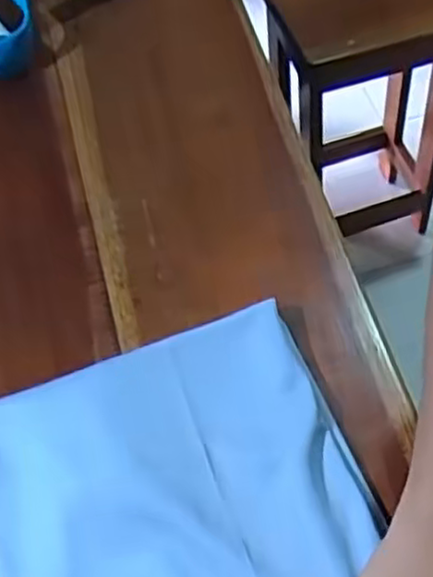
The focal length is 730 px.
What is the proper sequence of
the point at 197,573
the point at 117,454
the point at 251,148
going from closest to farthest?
1. the point at 197,573
2. the point at 117,454
3. the point at 251,148

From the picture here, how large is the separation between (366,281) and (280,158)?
971 millimetres

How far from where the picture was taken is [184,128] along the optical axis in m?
0.691

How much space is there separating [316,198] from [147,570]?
1.108 feet

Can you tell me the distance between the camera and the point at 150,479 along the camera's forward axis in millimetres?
474

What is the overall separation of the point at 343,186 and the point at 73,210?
3.761ft

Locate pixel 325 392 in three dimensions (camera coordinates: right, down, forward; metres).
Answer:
(0.079, 0.075, 0.517)

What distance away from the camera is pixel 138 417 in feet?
1.636

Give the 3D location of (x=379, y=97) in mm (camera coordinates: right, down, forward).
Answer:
(376, -432, 1681)

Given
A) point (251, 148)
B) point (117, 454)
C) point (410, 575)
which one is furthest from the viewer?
point (251, 148)

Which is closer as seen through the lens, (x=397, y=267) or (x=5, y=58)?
(x=5, y=58)

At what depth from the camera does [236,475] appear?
0.470 m

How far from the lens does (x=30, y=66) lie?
2.390 ft

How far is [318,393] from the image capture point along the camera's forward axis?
0.505 m

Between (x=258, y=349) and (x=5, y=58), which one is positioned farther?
(x=5, y=58)

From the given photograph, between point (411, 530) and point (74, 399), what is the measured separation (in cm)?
25.8

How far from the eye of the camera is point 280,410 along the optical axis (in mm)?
495

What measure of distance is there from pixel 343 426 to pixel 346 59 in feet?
2.671

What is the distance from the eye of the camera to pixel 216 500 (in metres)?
0.461

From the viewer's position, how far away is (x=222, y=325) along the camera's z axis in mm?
537

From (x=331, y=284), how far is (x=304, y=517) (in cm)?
19.8

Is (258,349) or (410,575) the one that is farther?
(258,349)

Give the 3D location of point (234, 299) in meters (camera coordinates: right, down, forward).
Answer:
(0.016, 0.010, 0.580)
